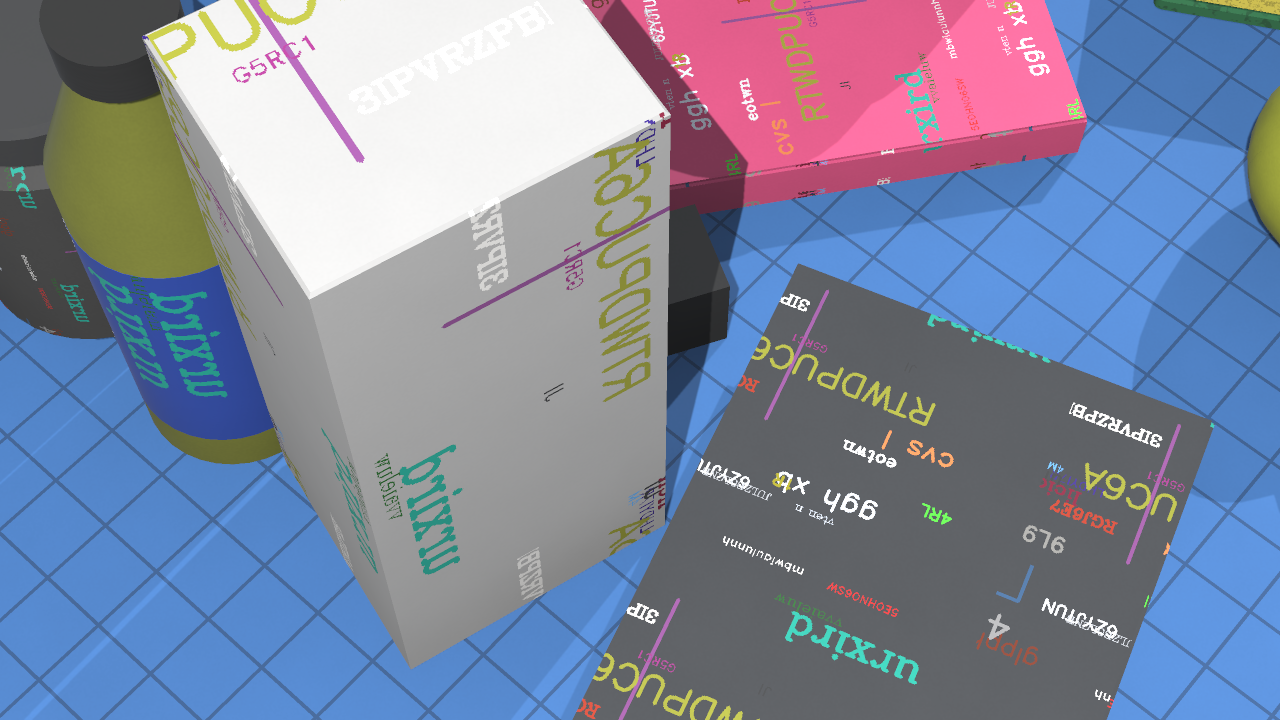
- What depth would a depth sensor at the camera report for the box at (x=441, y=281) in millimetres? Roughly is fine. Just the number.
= 410
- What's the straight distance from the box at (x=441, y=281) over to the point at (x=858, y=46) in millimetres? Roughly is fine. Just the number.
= 259
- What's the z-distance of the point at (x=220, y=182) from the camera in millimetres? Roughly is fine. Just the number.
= 420
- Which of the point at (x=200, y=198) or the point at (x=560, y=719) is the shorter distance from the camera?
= point at (x=200, y=198)
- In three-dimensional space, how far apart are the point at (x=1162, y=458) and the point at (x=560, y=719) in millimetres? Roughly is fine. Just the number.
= 173
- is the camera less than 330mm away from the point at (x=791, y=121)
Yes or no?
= No
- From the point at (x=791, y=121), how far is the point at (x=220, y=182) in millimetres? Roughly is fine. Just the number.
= 240
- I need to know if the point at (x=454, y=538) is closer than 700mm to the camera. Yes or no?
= Yes
